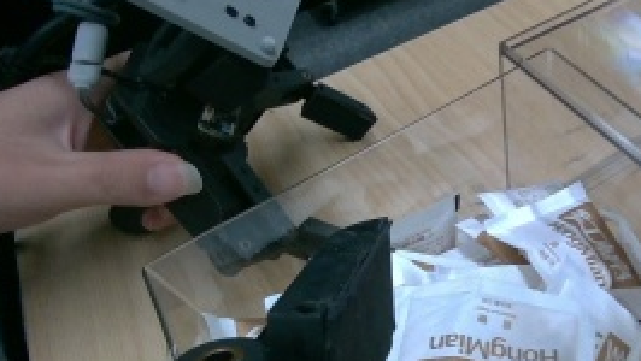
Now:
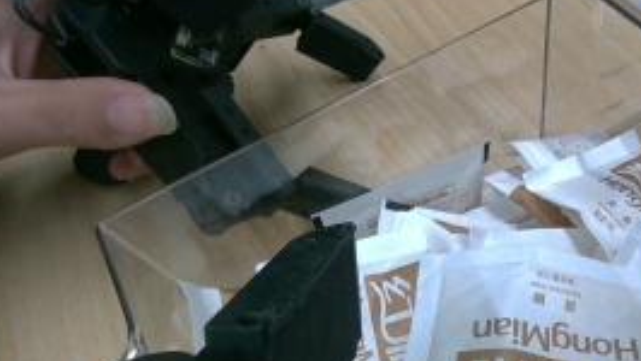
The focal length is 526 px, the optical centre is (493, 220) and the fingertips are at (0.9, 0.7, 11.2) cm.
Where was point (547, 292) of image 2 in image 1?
[489, 314]
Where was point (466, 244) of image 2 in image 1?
[432, 278]
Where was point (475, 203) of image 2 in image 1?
[451, 245]
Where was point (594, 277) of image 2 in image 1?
[529, 303]
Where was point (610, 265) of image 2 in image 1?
[544, 294]
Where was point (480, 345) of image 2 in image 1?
[435, 354]
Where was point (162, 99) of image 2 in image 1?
[191, 166]
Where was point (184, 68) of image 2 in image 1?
[208, 139]
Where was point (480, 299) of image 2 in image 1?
[437, 320]
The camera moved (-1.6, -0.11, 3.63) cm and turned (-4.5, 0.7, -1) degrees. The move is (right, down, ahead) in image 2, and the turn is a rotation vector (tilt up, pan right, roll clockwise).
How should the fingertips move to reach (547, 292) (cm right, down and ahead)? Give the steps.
Same point in image 1: (489, 314)
Lens distortion: small
With the camera's turn undone = (489, 314) rotated by (4.5, -0.7, 1) degrees = (481, 272)
Parallax in x = 481 - 547 = -66 px
Pixels from centre = 481 - 493 = -12 px
Depth = (focal length · move right - pixels from centre · move ahead) / parallax = (526 · (-1.6) - (-12) · 3.63) / (-66) = (-841.6 - (-43.56)) / (-66) = -798.04 / (-66) = 12.1 cm
Right of the camera = (x - centre x) · depth / focal length = (547 - 493) · 12.1 / 526 = 1.2 cm
Down from the camera = (y - centre y) · depth / focal length = (292 - 220) · 12.1 / 526 = 1.7 cm
From the fingertips = (right, down, depth) - fingertips = (1.2, 1.7, 12.1) - (0.9, 0.7, 11.2) = (0.3, 1.0, 0.9) cm
Between the fingers? maybe
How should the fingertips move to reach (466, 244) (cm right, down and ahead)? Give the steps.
Same point in image 1: (432, 278)
Lens distortion: small
With the camera's turn undone = (432, 278) rotated by (4.5, -0.7, 1) degrees = (425, 235)
Parallax in x = 425 - 466 = -41 px
Pixels from centre = 425 - 493 = -68 px
Depth = (focal length · move right - pixels from centre · move ahead) / parallax = (526 · (-1.6) - (-68) · 3.63) / (-41) = (-841.6 - (-246.84)) / (-41) = -594.76 / (-41) = 14.5 cm
Right of the camera = (x - centre x) · depth / focal length = (466 - 493) · 14.5 / 526 = -0.7 cm
Down from the camera = (y - centre y) · depth / focal length = (244 - 220) · 14.5 / 526 = 0.7 cm
From the fingertips = (right, down, depth) - fingertips = (-0.7, 0.7, 14.5) - (0.9, 0.7, 11.2) = (-1.6, 0.0, 3.3) cm
Between the fingers? no
